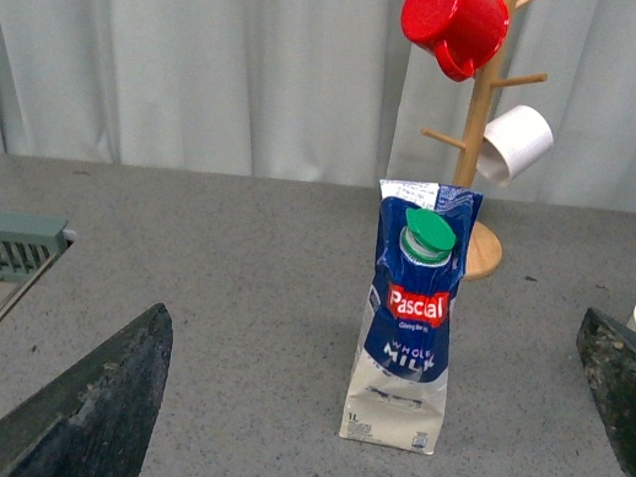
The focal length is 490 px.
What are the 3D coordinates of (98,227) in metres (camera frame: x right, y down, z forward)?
(-0.272, -0.014, 0.609)

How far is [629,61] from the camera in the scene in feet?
1.924

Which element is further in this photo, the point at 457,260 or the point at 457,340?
the point at 457,340

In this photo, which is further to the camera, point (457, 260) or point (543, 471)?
point (543, 471)

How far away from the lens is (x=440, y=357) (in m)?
0.297

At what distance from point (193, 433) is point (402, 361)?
0.613 ft

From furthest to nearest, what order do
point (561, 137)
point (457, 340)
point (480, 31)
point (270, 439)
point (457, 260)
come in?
point (561, 137), point (457, 340), point (480, 31), point (270, 439), point (457, 260)

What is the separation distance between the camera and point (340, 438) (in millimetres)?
383

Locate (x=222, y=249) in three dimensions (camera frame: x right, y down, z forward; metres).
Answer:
(-0.112, 0.013, 0.581)

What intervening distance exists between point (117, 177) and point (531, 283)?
0.575 meters

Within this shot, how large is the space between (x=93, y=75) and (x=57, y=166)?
15.1cm

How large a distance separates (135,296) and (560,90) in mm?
557

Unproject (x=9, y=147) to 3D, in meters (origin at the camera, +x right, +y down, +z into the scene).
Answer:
(-0.483, -0.142, 0.765)

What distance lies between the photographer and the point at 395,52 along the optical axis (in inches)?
24.07

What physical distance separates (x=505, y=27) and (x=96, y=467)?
1.486ft

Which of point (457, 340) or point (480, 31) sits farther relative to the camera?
point (457, 340)

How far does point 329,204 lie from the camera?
2.225 feet

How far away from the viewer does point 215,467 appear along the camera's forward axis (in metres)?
0.358

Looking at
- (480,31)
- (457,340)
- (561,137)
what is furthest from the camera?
(561,137)

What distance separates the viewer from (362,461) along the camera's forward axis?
1.206 feet

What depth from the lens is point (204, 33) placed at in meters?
0.623

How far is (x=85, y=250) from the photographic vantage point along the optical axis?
1.865ft

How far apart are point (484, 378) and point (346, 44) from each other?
41.9cm
